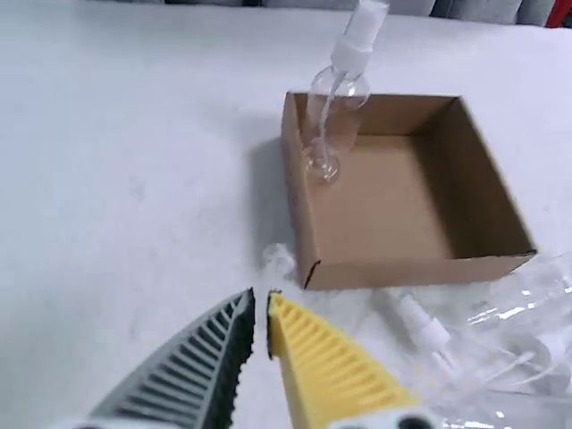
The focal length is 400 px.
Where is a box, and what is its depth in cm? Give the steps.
Location: (474, 170)
Edges: (289, 192), (503, 180)
Span in the image = √((503 − 289)² + (192 − 180)²) = 214 px
True span ≈ 15.7 cm
Distance from the camera = focal length × true span ÷ span in the image = 400 × 15.7 ÷ 214 = 29.3 cm
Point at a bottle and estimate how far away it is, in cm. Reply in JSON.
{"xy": [334, 112], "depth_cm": 28.6}
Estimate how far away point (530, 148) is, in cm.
39.4
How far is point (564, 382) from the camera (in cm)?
27.7
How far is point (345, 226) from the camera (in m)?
0.321
